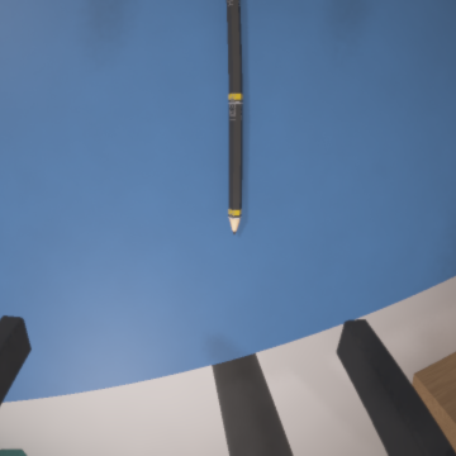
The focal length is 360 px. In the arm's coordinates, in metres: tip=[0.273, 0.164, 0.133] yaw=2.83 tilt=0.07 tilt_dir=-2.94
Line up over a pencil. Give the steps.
Pencil: pixel (234, 112)
Spot straight below the gripper: (174, 244)
Offset right in the image: about 0.029 m
Offset up in the image: about 0.069 m
Image right, in the arm's axes = (cos(yaw), sin(yaw)) = (cos(2.83), sin(2.83)) = (-0.952, 0.307)
Image up, in the arm's axes = (-sin(yaw), cos(yaw)) = (-0.307, -0.952)
Move = offset right * image right + offset up * image up = 0.029 * (-0.952, 0.307) + 0.069 * (-0.307, -0.952) = (-0.049, -0.057) m
Target = tip + move = (0.273, 0.164) + (-0.049, -0.057) = (0.224, 0.107) m
Distance to move = sqrt((-0.049)^2 + (-0.057)^2) = 0.075 m
Lined up before moving (within 0.02 m)? 0.075 >= 0.02, so no
